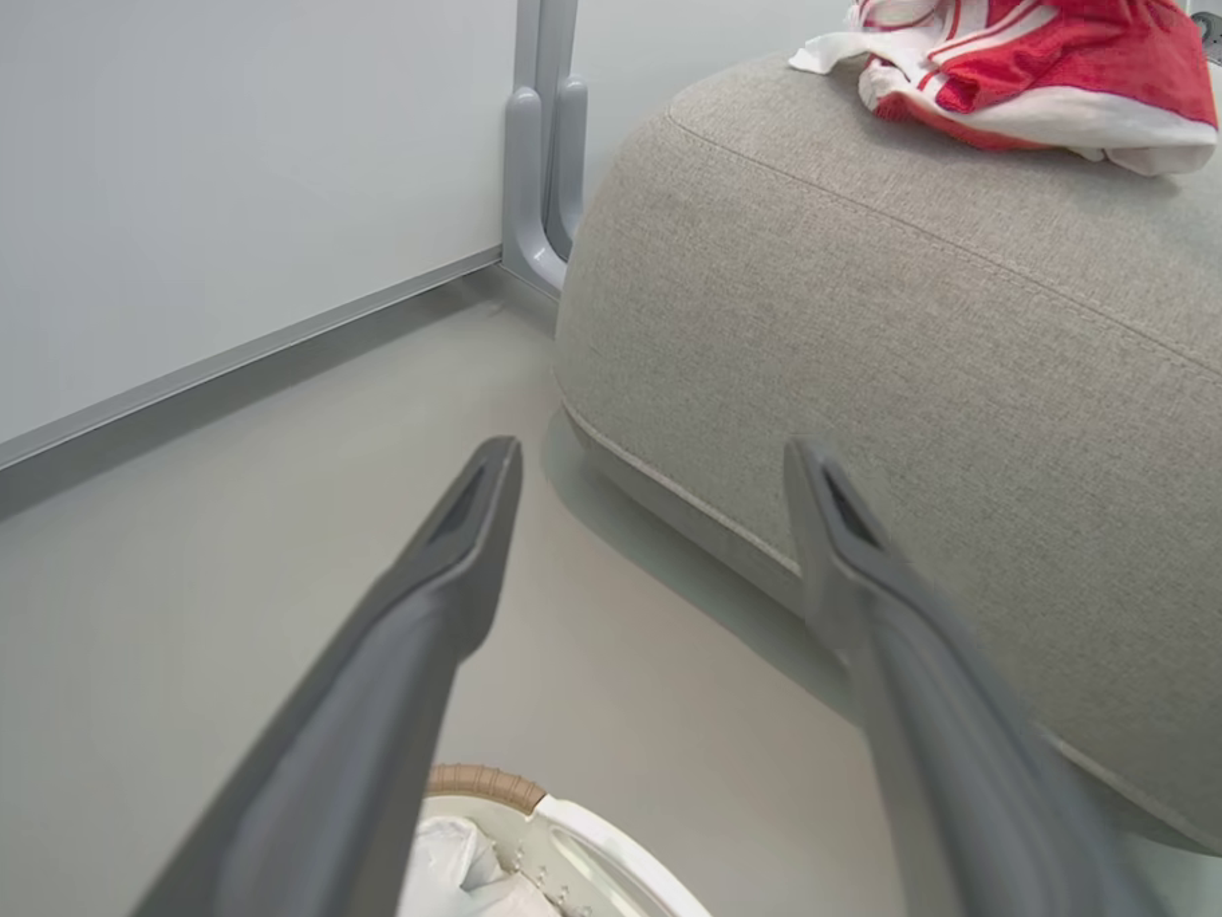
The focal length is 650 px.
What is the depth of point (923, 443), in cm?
32.3
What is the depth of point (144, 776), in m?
0.363
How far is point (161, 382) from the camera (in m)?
0.486
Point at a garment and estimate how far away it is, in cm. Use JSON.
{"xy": [1036, 54], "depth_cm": 30.2}
